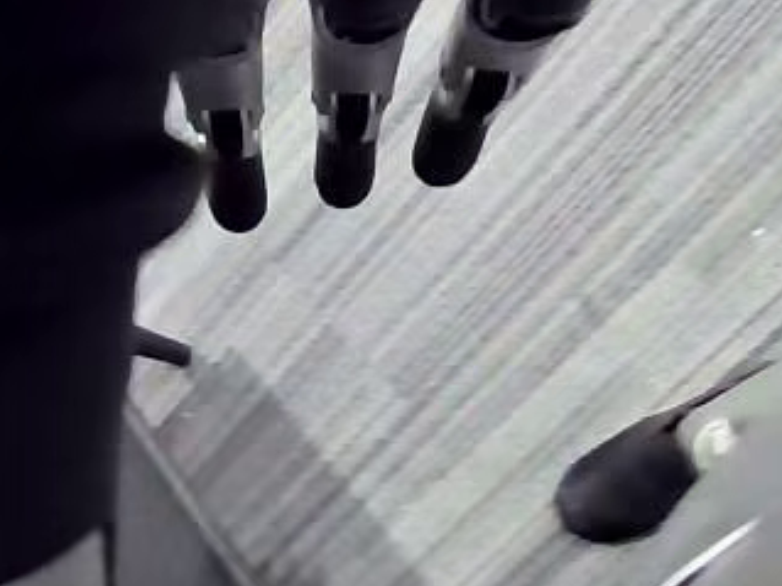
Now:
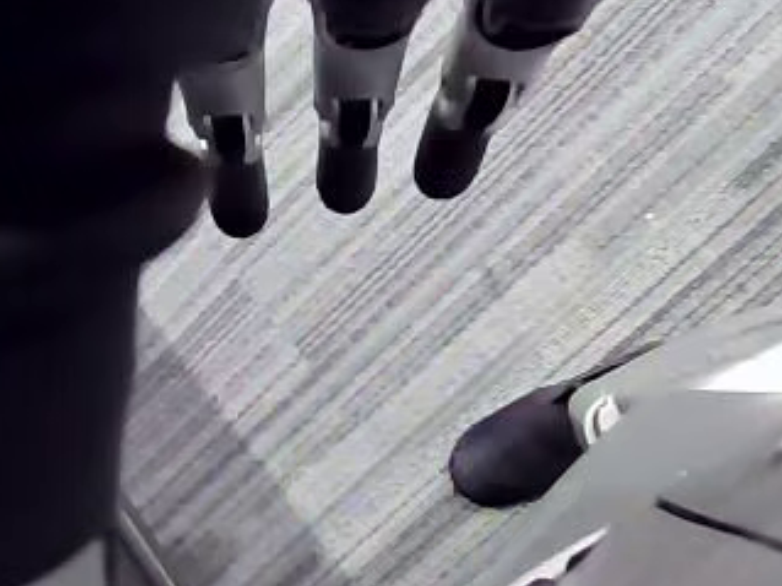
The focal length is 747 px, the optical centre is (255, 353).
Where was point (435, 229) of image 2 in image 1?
[527, 261]
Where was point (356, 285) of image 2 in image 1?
[449, 322]
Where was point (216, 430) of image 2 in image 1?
[316, 470]
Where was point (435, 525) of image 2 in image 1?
[543, 563]
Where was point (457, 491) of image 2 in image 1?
[565, 527]
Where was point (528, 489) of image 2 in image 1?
[640, 523]
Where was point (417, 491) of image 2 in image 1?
[524, 528]
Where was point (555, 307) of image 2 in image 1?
[659, 333]
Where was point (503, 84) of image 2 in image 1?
on the gripper
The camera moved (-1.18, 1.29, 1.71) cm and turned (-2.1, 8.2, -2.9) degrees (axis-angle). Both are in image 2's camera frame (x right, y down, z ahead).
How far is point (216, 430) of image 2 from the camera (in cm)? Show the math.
In image 1: (316, 470)
Lens distortion: small
Without the rotation = (316, 470) rotated by (2.1, -8.2, 2.9) degrees = (204, 442)
Shift in x = 204 - 216 = -12 px
Pixels from centre = 204 - 255 = -51 px
Depth = (focal length * move right - pixels from centre * move ahead) / shift = (747 * (-1.18) - (-51) * 1.71) / (-12) = (-881.46 - (-87.21)) / (-12) = -794.25 / (-12) = 66.2 cm
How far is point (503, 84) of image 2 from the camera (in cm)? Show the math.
In image 1: it moves with the camera, so can't triangulate
Depth by eye ≈ 14.0 cm
